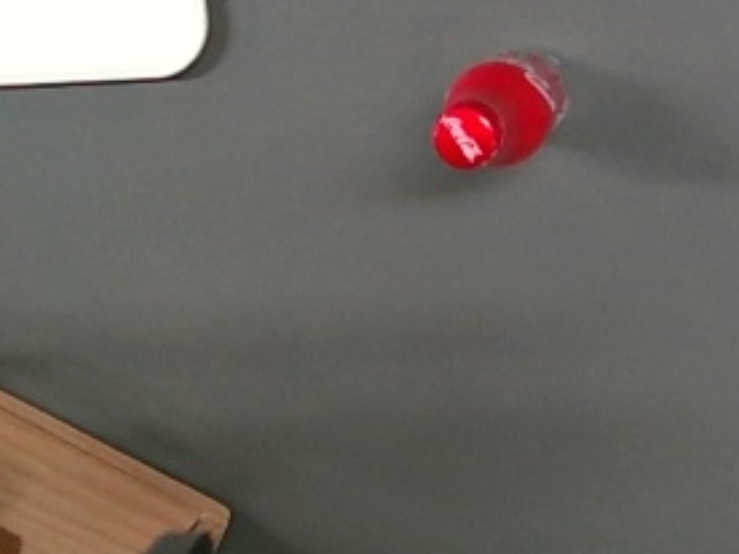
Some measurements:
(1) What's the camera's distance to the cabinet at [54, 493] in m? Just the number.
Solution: 0.690
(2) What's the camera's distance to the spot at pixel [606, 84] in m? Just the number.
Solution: 0.589
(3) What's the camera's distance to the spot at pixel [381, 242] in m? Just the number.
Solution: 0.653
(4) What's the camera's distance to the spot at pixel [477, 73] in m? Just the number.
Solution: 0.499
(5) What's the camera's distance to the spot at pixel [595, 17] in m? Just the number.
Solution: 0.580
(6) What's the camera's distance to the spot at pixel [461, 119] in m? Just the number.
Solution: 0.432
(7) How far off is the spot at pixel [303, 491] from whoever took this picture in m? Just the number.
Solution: 0.716
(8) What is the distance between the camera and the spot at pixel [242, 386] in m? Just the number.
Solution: 0.708
